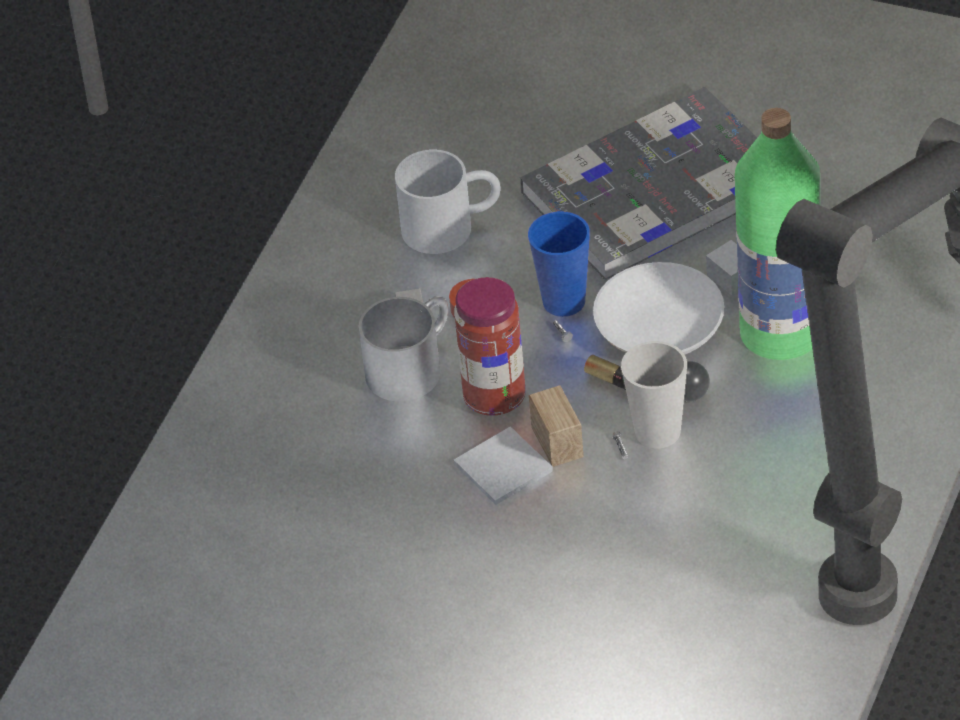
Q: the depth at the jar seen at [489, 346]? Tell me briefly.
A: 423 cm.
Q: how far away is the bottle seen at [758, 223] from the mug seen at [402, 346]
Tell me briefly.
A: Around 43 cm, point to point.
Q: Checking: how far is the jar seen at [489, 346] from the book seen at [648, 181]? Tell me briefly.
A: About 38 cm, straight-line.
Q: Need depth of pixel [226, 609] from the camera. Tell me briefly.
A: Somewhere near 416 cm.
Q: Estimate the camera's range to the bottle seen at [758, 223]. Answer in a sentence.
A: The depth is 421 cm.
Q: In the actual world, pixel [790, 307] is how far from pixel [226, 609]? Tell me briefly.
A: Around 67 cm, point to point.
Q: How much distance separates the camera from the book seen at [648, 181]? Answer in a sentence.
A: I'd say 451 cm.
